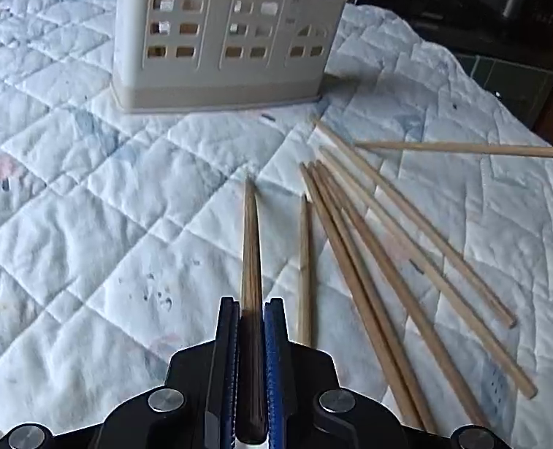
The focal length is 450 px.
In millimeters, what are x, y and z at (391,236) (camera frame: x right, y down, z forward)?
(78, 9, 302)

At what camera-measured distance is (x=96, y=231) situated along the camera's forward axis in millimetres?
246

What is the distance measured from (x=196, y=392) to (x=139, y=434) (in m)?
0.018

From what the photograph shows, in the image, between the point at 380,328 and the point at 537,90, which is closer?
the point at 380,328

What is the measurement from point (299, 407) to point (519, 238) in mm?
330

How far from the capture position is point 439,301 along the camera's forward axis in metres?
0.269

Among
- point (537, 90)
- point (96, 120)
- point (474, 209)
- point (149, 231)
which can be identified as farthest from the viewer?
point (537, 90)

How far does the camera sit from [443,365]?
0.227 metres

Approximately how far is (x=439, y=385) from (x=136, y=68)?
296 millimetres

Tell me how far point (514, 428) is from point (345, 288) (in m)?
0.132

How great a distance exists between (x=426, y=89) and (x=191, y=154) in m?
0.335

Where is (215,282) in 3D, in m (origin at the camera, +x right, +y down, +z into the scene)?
(-0.033, 0.031, 0.241)

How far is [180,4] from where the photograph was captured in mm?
289

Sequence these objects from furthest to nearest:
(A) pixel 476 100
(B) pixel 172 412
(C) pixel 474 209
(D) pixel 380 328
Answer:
(A) pixel 476 100, (C) pixel 474 209, (D) pixel 380 328, (B) pixel 172 412

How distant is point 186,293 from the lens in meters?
0.231

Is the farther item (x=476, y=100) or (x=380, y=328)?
(x=476, y=100)

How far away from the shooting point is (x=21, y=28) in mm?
418

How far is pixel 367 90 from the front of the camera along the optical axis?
1.551 feet

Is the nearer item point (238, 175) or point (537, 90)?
point (238, 175)

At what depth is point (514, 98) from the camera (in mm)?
1089

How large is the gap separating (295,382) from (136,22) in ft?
0.944

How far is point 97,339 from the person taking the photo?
0.199 meters

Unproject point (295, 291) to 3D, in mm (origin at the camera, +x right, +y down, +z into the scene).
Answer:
(11, 37, 250)
